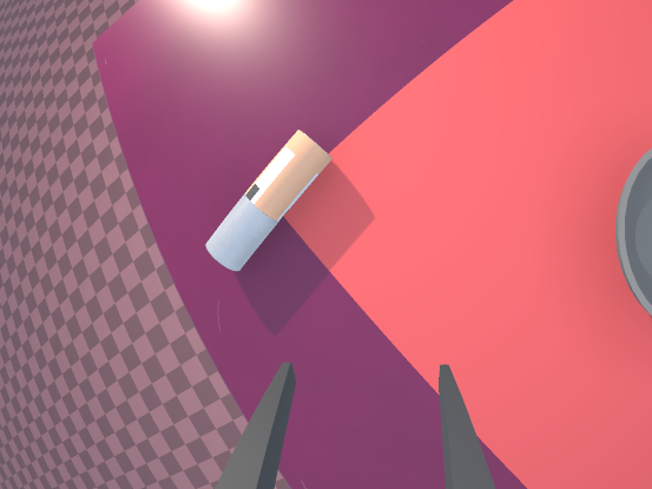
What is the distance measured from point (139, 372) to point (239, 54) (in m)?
0.98

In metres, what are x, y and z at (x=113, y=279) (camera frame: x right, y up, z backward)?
(-0.569, -0.089, -1.017)

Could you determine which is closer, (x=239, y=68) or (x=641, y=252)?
(x=641, y=252)

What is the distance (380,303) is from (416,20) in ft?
0.48

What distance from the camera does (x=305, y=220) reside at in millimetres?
200

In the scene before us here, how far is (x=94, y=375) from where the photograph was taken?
1027 millimetres

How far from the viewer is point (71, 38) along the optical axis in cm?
118.0

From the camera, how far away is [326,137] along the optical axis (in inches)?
7.90

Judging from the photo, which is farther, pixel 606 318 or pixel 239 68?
pixel 239 68

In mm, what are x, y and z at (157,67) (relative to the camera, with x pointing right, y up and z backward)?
(-110, 111, -237)

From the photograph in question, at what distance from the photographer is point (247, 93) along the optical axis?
21.5 centimetres

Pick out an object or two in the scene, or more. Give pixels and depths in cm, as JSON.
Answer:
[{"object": "battery", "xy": [267, 200], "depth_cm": 18.4}]

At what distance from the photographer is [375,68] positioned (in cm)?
19.6

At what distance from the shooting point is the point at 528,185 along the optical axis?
17.2 cm

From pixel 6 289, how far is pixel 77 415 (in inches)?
20.80

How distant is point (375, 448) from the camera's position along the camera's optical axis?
0.18 m

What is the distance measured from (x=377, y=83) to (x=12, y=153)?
159.3 centimetres
